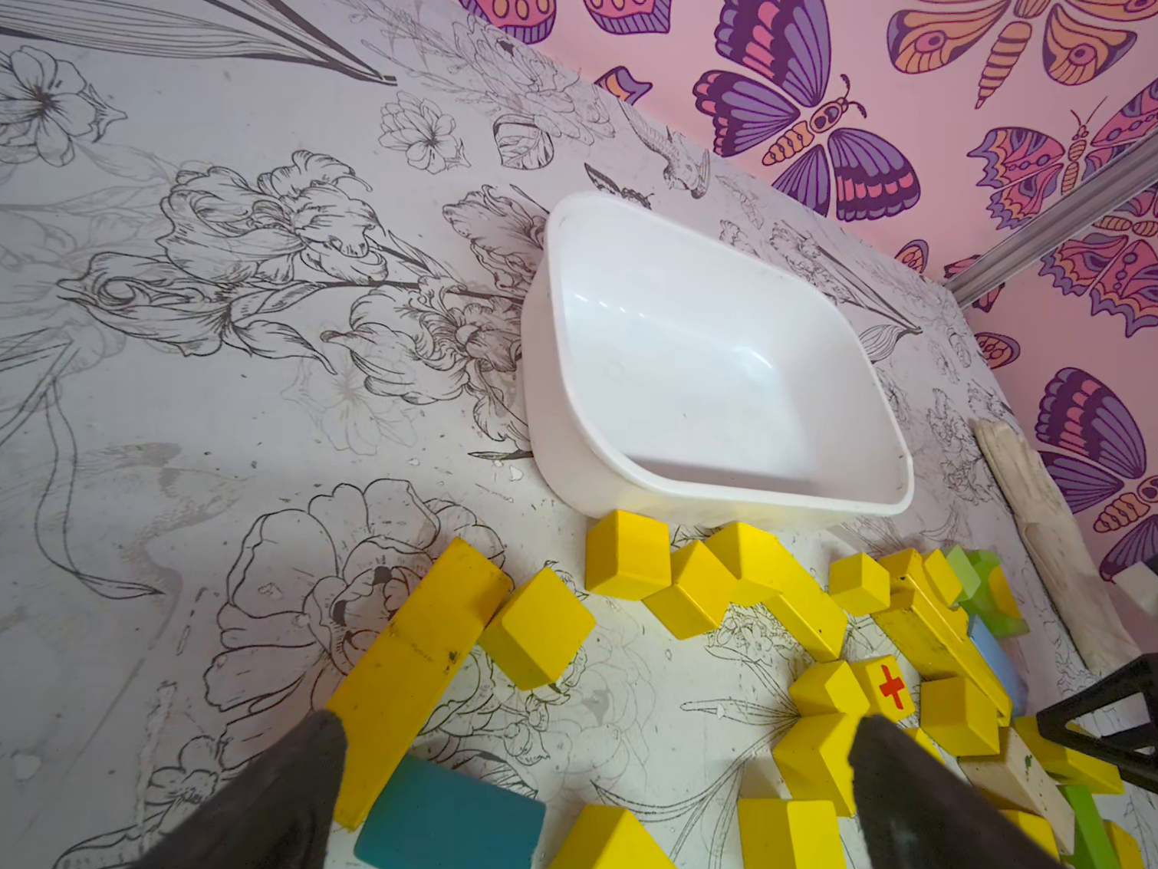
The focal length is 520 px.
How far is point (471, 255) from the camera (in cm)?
30.1
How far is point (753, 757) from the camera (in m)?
0.25
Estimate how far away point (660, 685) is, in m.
0.24
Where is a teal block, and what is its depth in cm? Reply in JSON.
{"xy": [448, 837], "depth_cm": 15.8}
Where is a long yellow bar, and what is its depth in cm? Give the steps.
Location: (416, 662)
Edge pixels: (362, 657), (436, 704)
Span in the image = sqrt((436 - 362)^2 + (704 - 657)^2) = 88 px
Actual span ≈ 3.0 cm
Distance = focal length * actual span / span in the image = 520 * 3.0 / 88 = 17.7 cm
